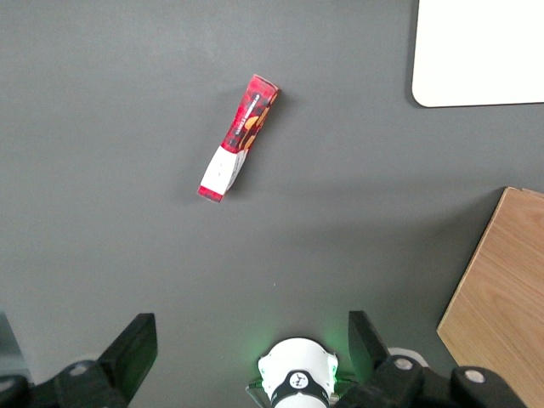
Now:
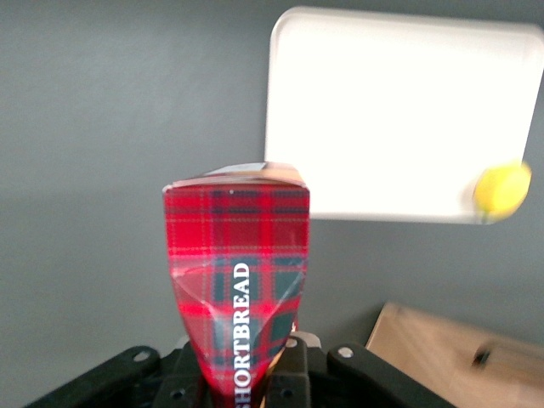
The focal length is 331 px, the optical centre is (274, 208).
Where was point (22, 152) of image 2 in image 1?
[232, 69]
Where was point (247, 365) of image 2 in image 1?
out of view
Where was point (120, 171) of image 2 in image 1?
[301, 78]
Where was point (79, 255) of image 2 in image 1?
[268, 149]
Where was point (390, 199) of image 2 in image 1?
[521, 84]
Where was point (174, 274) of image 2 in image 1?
moved
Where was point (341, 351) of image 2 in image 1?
on the gripper
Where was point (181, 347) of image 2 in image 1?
on the gripper
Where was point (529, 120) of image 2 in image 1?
out of view
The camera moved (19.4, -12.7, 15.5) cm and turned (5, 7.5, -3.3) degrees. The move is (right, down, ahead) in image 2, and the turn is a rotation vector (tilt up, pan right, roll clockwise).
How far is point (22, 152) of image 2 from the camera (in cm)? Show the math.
Same point in image 1: (232, 69)
Lens distortion: small
With the camera's turn undone = (232, 69) rotated by (-5, -7.5, 3.3) degrees = (196, 96)
Parallax in x = 196 - 22 = 174 px
Pixels from centre = 196 - 274 = -78 px
Depth = (focal length * move right - pixels from centre * move ahead) / parallax = (331 * 19.4 - (-78) * 15.5) / 174 = (6421.4 - (-1209)) / 174 = 7630.4 / 174 = 43.9 cm
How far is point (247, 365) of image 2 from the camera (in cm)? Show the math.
Same point in image 1: out of view, so can't triangulate
Estimated depth ~ 8.8 cm
